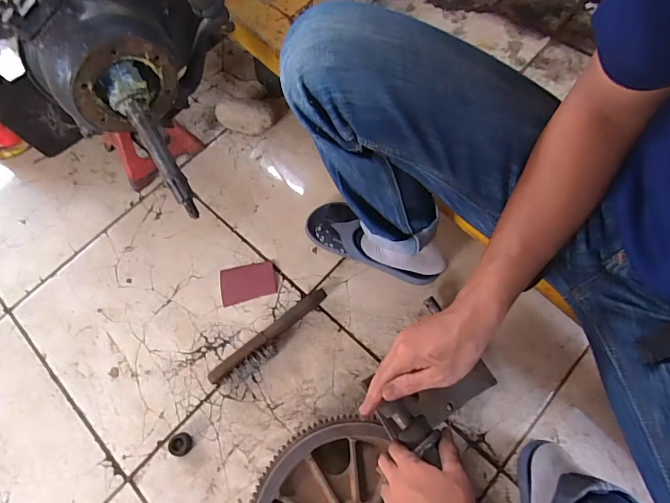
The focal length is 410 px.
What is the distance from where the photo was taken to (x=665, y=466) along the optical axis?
321mm

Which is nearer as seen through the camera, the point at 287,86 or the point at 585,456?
the point at 287,86

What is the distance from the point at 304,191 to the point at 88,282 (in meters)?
0.453

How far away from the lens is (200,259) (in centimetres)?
77.8

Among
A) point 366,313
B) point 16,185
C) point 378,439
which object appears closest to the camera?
point 378,439

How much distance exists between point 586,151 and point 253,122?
65.8 cm

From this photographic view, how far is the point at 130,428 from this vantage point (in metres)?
0.664

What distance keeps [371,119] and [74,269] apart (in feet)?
2.279

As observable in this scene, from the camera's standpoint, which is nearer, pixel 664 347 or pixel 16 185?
pixel 664 347

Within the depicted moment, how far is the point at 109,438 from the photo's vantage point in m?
0.659

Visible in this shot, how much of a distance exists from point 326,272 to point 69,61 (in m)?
0.488

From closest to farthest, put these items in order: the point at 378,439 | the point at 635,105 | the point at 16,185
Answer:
the point at 635,105 → the point at 378,439 → the point at 16,185

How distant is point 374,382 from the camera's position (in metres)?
0.430

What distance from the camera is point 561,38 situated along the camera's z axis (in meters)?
0.904

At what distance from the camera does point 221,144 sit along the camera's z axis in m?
0.879

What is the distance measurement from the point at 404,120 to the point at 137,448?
645mm

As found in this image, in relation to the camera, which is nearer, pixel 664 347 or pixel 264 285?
pixel 664 347

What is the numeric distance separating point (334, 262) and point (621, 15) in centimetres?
54.6

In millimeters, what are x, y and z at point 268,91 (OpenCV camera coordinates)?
(-157, -375, 949)

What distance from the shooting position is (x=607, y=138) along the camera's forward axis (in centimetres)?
35.9

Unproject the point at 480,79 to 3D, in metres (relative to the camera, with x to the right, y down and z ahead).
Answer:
(0.133, -0.157, 0.376)

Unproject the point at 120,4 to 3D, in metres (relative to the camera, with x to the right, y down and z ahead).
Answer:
(-0.271, -0.311, 0.502)

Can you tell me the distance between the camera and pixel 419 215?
0.550 metres
